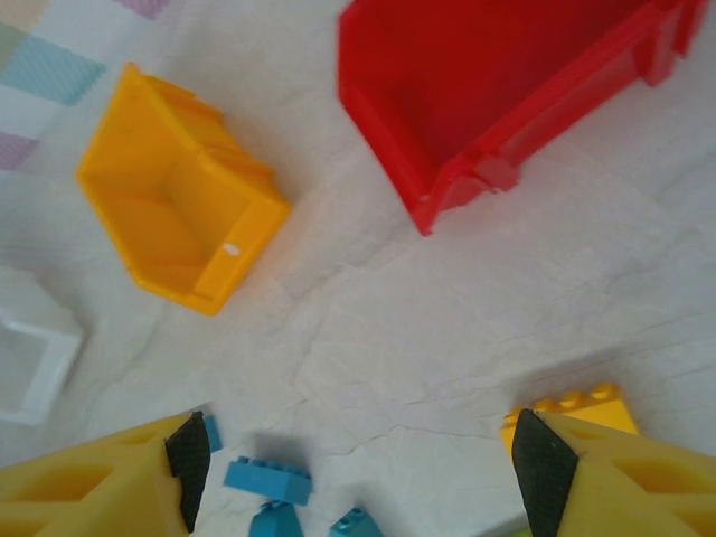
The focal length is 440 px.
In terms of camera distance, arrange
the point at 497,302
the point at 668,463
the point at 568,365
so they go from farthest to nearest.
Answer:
the point at 497,302 → the point at 568,365 → the point at 668,463

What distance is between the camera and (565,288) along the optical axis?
0.827 feet

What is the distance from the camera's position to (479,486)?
0.905ft

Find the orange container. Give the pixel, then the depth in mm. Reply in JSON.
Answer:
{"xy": [179, 200], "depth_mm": 428}

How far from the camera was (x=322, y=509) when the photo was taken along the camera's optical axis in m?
0.34

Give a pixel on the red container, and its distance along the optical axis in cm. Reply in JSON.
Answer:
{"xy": [491, 79], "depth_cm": 27.5}

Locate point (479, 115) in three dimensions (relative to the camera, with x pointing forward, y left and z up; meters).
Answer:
(0.278, -0.080, 0.098)

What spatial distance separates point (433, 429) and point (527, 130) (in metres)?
0.20

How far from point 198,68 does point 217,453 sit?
14.40 inches

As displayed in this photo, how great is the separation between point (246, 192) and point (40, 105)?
415 mm

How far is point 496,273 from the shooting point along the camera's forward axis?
0.27m

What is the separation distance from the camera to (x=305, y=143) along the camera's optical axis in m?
0.35

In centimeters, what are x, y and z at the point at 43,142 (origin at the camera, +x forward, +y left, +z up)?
(59.2, 42.1, 17.3)

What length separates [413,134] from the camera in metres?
0.29

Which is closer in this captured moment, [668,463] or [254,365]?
[668,463]

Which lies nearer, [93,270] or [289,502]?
[289,502]

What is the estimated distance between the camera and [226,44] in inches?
15.93

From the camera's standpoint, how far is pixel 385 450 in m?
0.31

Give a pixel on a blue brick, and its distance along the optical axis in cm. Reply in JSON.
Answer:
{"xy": [269, 479], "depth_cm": 32.8}

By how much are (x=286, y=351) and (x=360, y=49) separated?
0.23 metres
